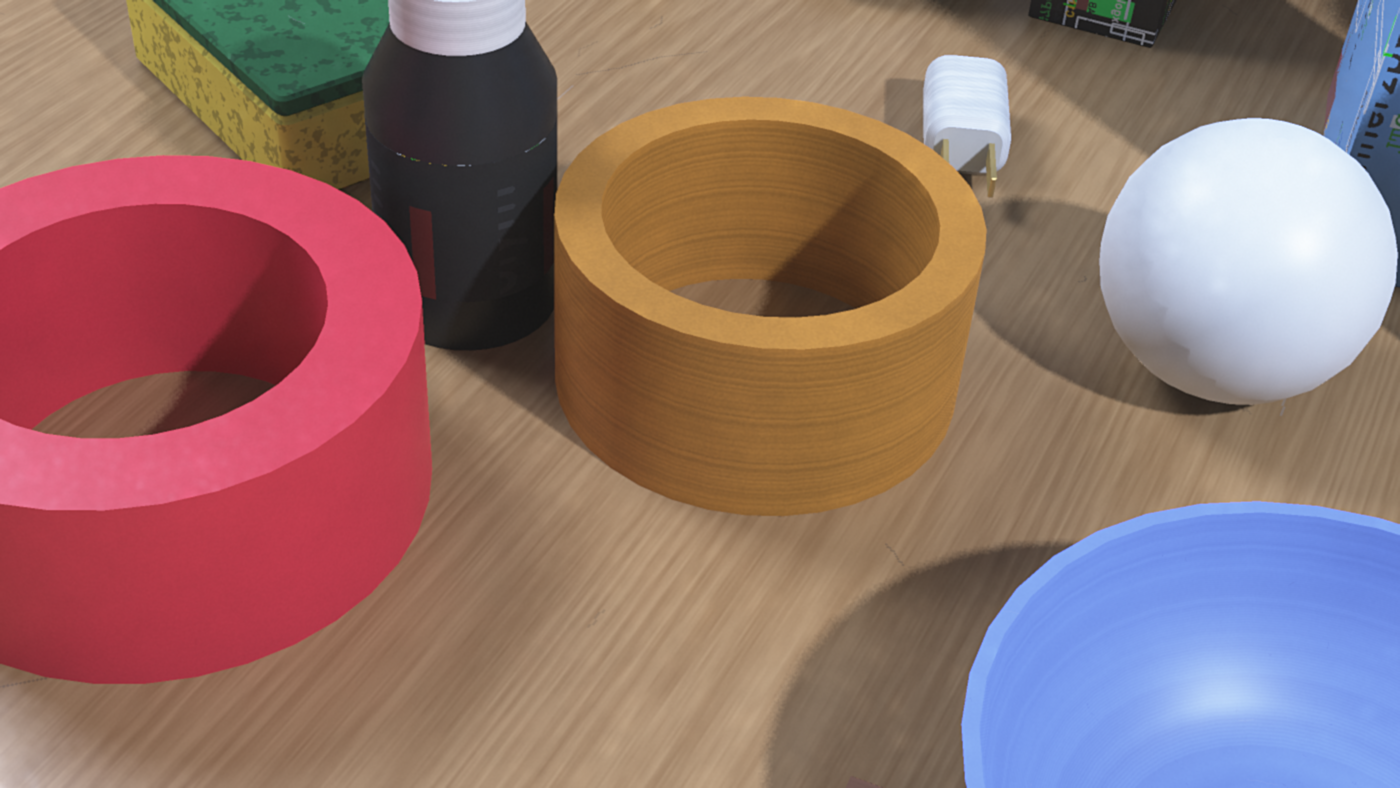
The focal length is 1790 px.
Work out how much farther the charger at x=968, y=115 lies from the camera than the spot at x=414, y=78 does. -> About 0.100 m.
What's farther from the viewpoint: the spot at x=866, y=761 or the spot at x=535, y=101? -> The spot at x=535, y=101 is deeper.
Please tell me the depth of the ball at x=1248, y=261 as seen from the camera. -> It's about 0.388 m away.
